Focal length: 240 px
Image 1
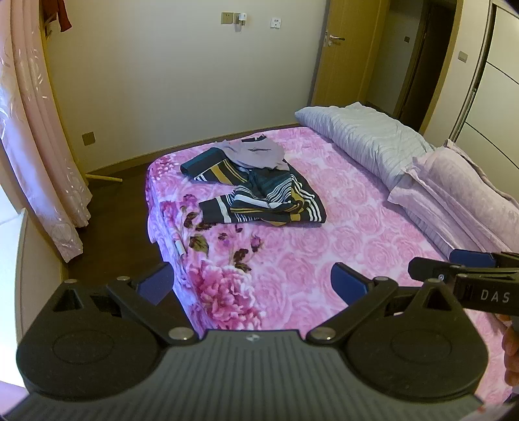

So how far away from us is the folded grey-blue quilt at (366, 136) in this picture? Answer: About 964mm.
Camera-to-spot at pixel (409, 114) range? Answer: About 3036mm.
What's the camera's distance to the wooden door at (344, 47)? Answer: About 1925mm.
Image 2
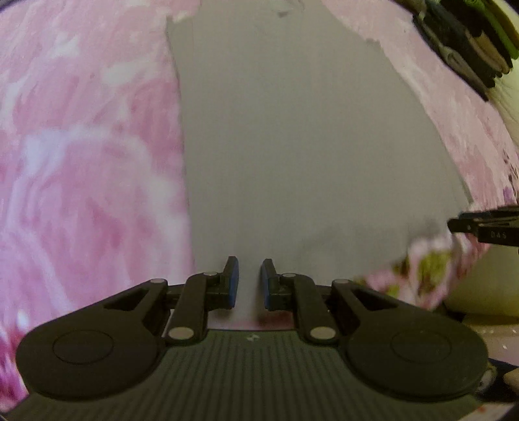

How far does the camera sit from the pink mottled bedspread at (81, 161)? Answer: About 150mm.
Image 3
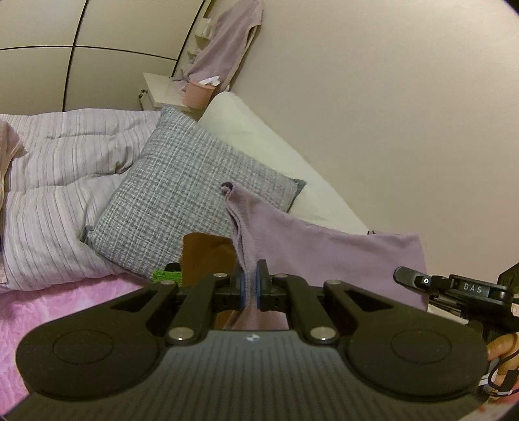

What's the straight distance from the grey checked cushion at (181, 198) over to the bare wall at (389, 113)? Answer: About 605mm.
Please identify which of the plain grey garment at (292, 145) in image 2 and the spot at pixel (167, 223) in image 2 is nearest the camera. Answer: The spot at pixel (167, 223) in image 2.
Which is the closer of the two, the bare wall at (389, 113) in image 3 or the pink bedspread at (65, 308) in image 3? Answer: The pink bedspread.
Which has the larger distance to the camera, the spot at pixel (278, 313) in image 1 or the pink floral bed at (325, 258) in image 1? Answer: The pink floral bed at (325, 258) in image 1.
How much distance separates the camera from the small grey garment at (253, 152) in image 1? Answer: About 878mm.
